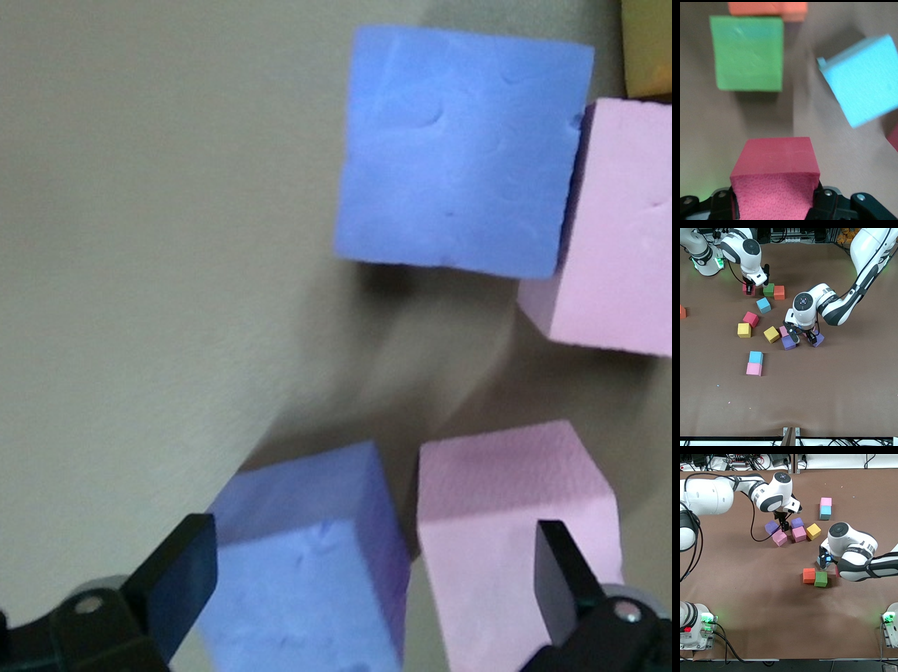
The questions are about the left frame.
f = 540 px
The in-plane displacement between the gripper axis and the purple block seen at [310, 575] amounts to 0.8 in to the left and 0.4 in down.
